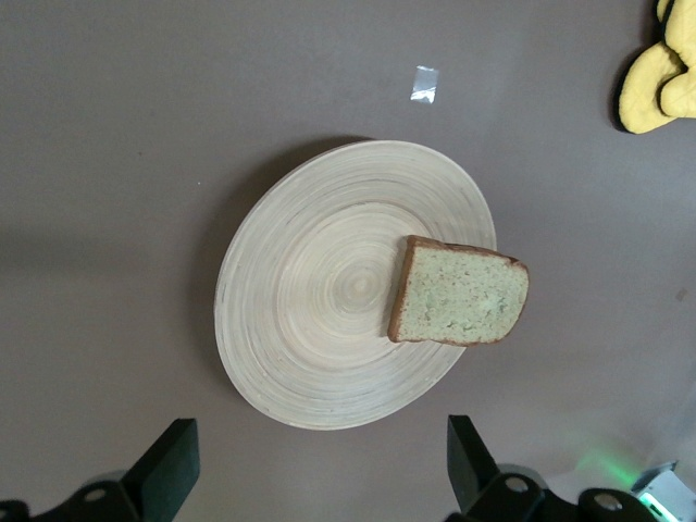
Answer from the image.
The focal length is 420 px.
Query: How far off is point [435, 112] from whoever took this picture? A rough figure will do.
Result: about 41 centimeters
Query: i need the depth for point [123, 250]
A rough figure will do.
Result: about 33 centimeters
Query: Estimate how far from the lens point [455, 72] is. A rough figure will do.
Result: about 40 centimeters
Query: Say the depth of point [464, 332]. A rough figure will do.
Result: about 46 centimeters
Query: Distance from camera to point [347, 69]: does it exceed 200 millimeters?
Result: yes
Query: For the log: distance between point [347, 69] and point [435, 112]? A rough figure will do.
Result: about 10 centimeters
